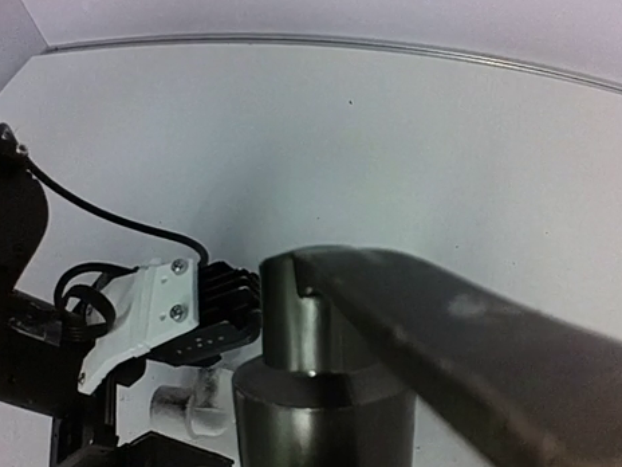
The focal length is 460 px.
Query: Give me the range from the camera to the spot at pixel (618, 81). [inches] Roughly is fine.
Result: 18 in from the camera.
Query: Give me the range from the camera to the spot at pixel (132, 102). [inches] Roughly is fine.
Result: 22 in from the camera.
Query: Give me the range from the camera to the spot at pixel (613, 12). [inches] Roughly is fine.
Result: 16 in from the camera.
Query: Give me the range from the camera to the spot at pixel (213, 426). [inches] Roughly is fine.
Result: 12 in from the camera.
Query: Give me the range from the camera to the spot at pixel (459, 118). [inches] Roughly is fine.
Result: 17 in from the camera.
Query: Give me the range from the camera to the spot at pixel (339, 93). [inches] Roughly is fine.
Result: 19 in from the camera.
